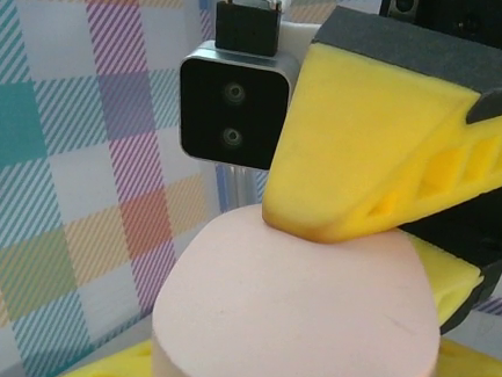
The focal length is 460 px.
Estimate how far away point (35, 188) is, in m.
0.532
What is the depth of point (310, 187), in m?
0.077
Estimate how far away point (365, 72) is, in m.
0.080
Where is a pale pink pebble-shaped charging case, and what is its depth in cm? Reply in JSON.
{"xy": [295, 347], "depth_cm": 5.4}
